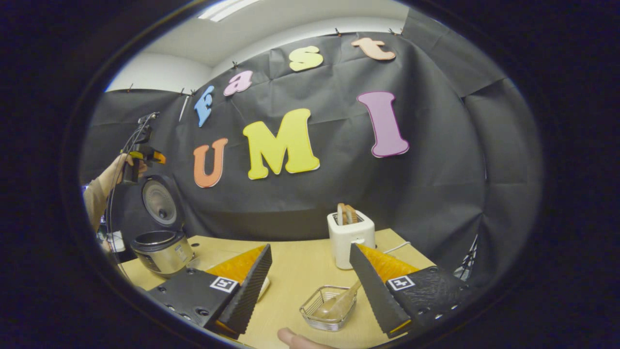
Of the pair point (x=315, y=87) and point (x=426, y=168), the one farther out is point (x=315, y=87).
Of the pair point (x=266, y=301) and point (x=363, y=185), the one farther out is point (x=363, y=185).
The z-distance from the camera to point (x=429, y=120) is 462mm.
